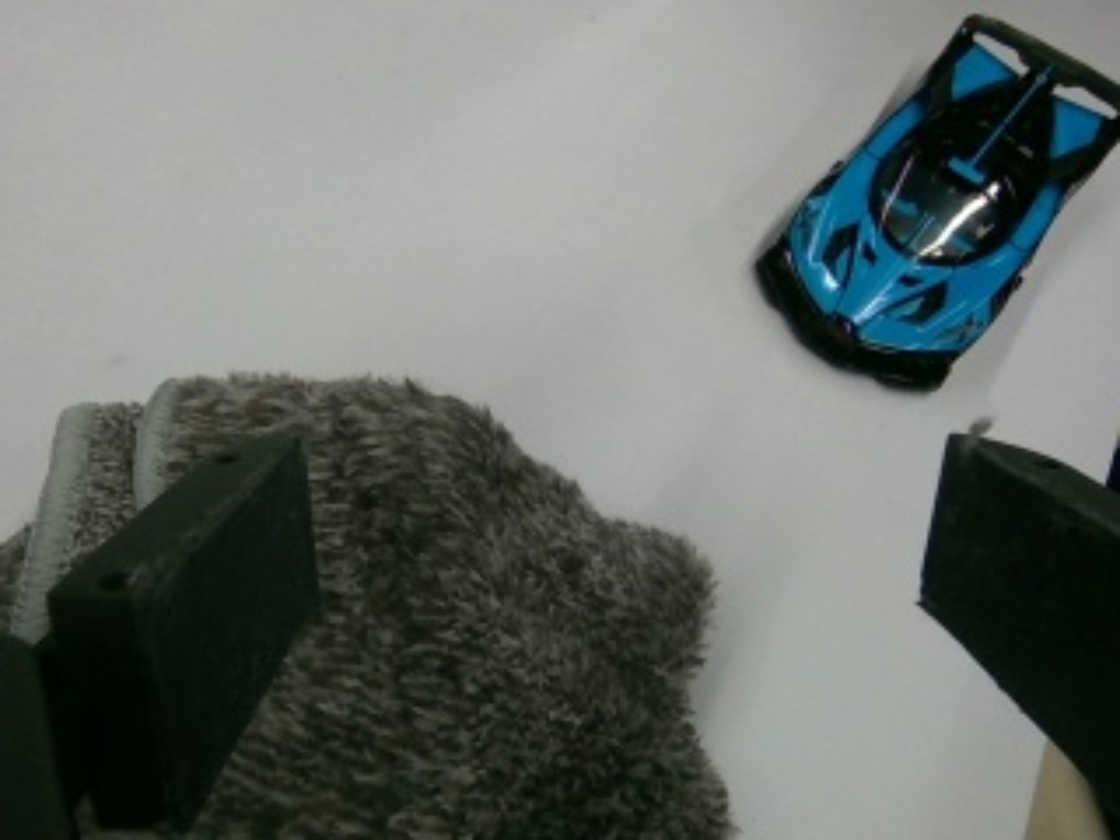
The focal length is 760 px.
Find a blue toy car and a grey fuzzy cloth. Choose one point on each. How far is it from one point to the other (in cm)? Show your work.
Blue toy car: pixel (901, 253), depth ≈ 22.7 cm
Grey fuzzy cloth: pixel (474, 712), depth ≈ 11.8 cm
Difference in the image plane ≈ 15.1 cm
Depth difference = 22.7 - 11.8 = 10.9 cm
Distance = √(difference in the image plane² + depth difference²) = √(15.1² + 10.9²) = 18.6 cm
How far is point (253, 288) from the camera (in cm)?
22.1
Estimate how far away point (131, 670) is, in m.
0.061
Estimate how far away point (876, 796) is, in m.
0.176
